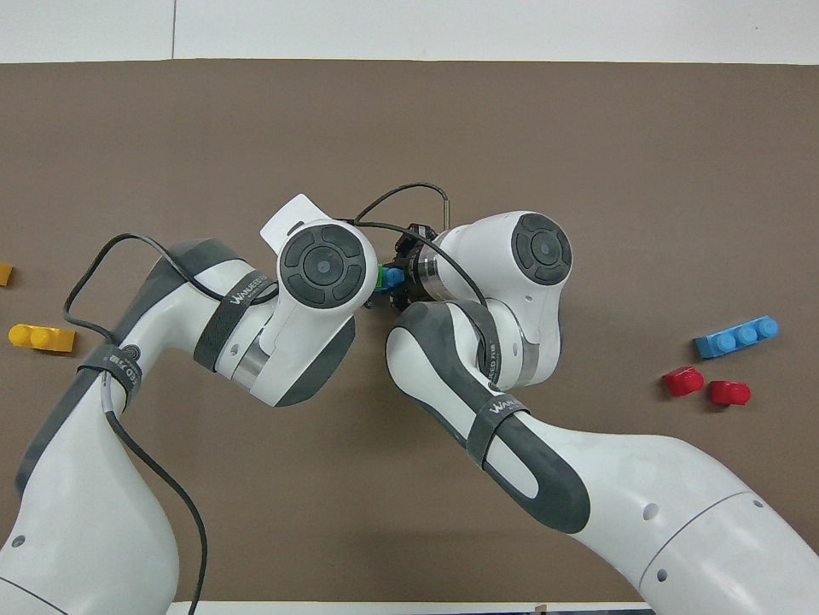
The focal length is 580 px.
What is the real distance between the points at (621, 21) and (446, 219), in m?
0.417
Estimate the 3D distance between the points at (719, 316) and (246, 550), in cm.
75.2
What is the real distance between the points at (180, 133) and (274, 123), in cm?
14.3
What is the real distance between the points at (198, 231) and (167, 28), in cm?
32.8
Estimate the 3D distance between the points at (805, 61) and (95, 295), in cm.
113.2
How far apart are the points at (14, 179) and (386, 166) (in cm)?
56.1
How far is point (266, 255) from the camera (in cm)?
87.4
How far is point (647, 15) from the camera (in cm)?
91.6
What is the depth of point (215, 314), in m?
0.490
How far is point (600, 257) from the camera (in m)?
0.870
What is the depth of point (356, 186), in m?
0.882
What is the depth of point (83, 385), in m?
0.422
